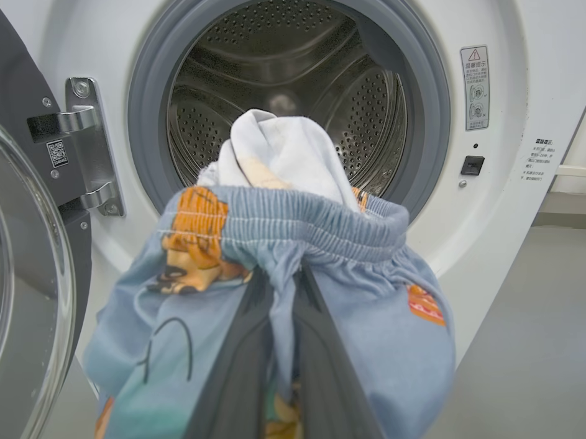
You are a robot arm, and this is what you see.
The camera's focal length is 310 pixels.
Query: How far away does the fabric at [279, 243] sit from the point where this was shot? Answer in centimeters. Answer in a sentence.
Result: The distance between the lens and the fabric at [279, 243] is 9.0 cm.
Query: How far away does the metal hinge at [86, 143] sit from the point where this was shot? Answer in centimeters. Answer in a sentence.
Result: The distance between the lens and the metal hinge at [86, 143] is 29.9 cm.
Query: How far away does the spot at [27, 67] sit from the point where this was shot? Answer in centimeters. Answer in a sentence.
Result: The distance between the lens and the spot at [27, 67] is 22.3 cm.
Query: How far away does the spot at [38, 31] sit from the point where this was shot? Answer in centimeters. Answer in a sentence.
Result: The distance between the lens and the spot at [38, 31] is 25.2 cm.
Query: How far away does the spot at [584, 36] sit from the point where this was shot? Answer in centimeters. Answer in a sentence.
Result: The distance between the lens and the spot at [584, 36] is 27.2 cm.
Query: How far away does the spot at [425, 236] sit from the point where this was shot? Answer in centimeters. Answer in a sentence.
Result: The distance between the lens and the spot at [425, 236] is 39.3 cm.
